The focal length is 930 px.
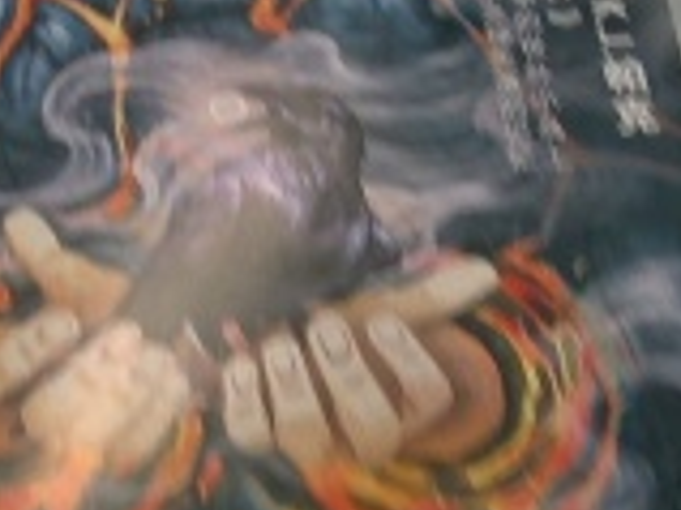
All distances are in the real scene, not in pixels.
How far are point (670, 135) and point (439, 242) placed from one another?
2.08 inches

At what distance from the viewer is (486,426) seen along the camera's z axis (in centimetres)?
16.2

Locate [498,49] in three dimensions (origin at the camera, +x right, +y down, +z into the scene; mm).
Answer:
(31, -42, 202)

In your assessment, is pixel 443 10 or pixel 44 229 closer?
pixel 44 229

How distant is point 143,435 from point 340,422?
0.110 ft

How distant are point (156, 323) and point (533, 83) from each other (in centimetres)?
9.1

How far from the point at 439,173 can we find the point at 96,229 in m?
0.07

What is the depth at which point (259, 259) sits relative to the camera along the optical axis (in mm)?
173

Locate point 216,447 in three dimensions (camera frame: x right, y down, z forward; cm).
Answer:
(-2.1, 3.2, 15.4)

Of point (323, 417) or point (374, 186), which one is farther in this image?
point (374, 186)

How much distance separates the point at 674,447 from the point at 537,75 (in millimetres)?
79

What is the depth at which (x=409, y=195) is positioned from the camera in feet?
0.60

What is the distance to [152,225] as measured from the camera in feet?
0.57

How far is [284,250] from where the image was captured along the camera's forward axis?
0.17m

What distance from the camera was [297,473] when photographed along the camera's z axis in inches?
6.04

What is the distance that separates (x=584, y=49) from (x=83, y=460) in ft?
0.43

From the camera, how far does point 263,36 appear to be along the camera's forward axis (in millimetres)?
198

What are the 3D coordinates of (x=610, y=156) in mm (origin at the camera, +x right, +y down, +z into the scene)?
(51, -18, 192)

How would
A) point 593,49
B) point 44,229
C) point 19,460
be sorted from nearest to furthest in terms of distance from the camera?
point 19,460 → point 44,229 → point 593,49

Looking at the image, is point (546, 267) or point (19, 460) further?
point (546, 267)

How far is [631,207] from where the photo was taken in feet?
0.61

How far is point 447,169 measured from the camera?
18.7 cm

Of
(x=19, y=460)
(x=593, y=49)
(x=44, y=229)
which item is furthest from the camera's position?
(x=593, y=49)
